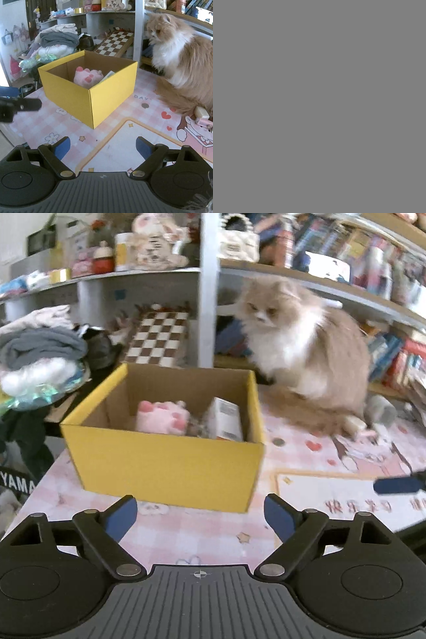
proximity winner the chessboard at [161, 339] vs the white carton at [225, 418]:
The white carton
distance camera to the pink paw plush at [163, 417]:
14 in
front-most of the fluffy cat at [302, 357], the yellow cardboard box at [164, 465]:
The yellow cardboard box
